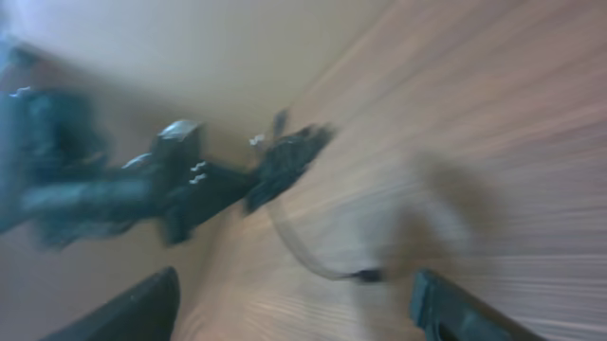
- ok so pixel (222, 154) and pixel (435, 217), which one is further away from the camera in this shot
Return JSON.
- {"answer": "pixel (222, 154)"}
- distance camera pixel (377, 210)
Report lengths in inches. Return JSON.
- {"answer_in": 13.1}
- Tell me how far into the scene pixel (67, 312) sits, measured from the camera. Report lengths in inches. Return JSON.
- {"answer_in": 29.8}
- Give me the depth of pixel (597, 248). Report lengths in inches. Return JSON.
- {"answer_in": 6.2}
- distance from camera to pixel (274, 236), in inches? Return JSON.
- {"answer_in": 22.1}
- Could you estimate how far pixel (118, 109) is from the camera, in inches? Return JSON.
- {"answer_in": 38.0}
